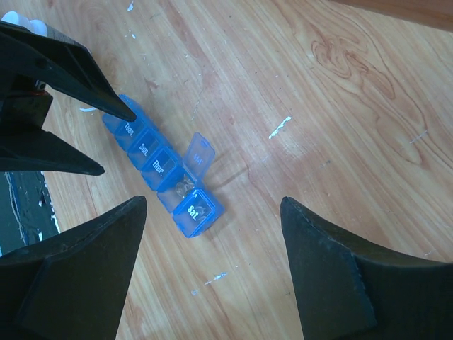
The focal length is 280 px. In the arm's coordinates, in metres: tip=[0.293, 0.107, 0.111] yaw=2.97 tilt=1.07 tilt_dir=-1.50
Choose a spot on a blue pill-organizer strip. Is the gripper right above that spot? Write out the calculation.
Blue pill-organizer strip: pixel (175, 176)
Spot straight below the gripper: (262, 206)
Offset right in the picture ~ -0.080 m
Offset up in the picture ~ 0.028 m
Picture right, in the arm's axes = (cos(yaw), sin(yaw)) = (cos(2.97), sin(2.97)) = (-0.985, 0.171)
Picture up, in the arm's axes = (-sin(yaw), cos(yaw)) = (-0.171, -0.985)
Move = offset right * picture right + offset up * picture up = -0.080 * (-0.985, 0.171) + 0.028 * (-0.171, -0.985) = (0.074, -0.041) m
New position = tip + move = (0.293, 0.107) + (0.074, -0.041) = (0.367, 0.066) m
Length of the move = sqrt(0.074**2 + (-0.041)**2) = 0.085 m
Lined up (within 0.02 m)? 0.085 >= 0.02, so no
